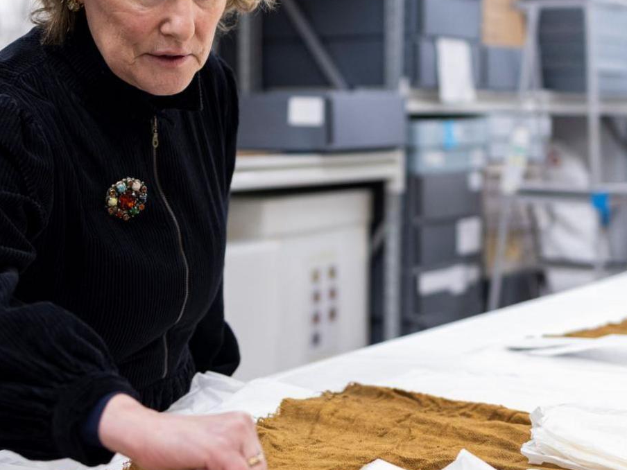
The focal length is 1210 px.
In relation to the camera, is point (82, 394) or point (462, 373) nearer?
point (82, 394)

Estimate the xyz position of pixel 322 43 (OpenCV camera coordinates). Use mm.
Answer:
(29, -575, 3628)

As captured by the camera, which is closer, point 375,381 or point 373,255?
point 375,381

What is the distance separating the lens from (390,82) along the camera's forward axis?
3.51 metres

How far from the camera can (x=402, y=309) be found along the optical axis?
144 inches

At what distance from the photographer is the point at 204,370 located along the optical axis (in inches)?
57.0

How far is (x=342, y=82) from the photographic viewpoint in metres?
3.60

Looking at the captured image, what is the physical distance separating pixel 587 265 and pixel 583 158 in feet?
3.21

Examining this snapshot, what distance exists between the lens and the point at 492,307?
13.2 ft

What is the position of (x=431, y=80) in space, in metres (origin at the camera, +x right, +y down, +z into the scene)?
(0.35, -0.46, 3.61)

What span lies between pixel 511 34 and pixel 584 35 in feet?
0.97

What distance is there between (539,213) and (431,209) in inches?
38.3

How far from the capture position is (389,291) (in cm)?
360

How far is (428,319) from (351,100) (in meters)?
0.87

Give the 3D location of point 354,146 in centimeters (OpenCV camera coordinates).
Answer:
(11, -23, 318)

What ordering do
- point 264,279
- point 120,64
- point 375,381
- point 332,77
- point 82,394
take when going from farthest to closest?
point 332,77 → point 264,279 → point 375,381 → point 120,64 → point 82,394

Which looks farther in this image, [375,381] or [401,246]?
[401,246]

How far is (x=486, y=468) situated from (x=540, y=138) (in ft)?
11.4

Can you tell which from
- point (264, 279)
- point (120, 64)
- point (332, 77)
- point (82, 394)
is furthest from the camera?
point (332, 77)

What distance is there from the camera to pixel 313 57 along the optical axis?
363 cm

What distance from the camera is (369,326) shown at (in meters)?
3.67

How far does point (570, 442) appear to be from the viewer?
3.19ft

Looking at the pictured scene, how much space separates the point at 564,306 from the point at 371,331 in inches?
70.9
